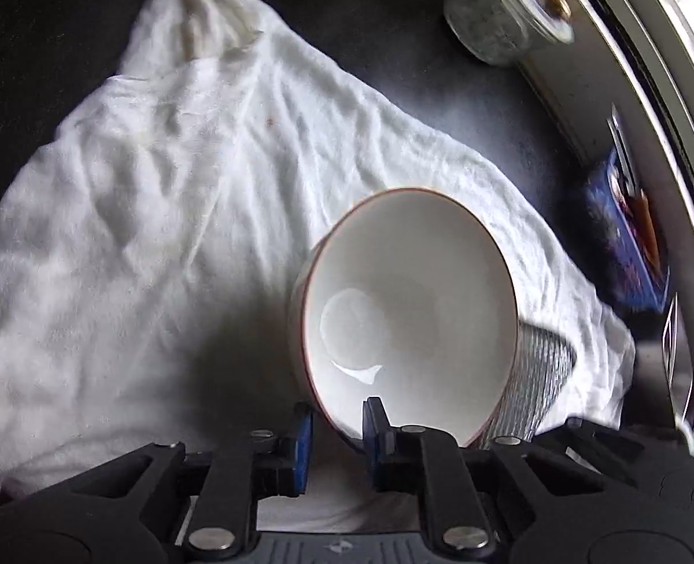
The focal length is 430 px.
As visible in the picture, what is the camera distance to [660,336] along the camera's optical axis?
355 millimetres

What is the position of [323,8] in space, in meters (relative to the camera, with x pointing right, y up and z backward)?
(-0.015, 0.189, -0.256)

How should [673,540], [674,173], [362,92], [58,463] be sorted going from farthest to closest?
[674,173] → [362,92] → [58,463] → [673,540]

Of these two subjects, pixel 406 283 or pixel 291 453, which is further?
pixel 406 283

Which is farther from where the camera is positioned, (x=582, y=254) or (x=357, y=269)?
(x=582, y=254)

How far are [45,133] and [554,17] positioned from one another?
36.9 centimetres

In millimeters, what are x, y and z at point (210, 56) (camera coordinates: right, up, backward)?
(-69, 117, -194)

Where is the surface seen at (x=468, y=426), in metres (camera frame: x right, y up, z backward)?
(0.053, -0.061, -0.173)

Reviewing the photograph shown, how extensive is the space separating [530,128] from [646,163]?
144 millimetres

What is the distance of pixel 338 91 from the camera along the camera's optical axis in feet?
0.789

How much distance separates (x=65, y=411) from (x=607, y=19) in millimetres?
541

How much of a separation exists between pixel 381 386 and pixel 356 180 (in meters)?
0.119

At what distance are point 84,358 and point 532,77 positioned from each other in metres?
0.455

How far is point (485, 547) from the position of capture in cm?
5.5

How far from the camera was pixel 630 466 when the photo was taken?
0.147m

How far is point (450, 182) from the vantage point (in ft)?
0.922

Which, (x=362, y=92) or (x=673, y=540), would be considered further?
(x=362, y=92)

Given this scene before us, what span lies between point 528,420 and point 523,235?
18.8 centimetres

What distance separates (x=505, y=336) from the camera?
0.182 meters

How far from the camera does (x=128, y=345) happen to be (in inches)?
6.26

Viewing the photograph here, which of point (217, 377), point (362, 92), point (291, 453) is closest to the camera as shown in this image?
point (291, 453)

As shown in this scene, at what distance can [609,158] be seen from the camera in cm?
34.4

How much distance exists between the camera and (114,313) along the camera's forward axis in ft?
0.515
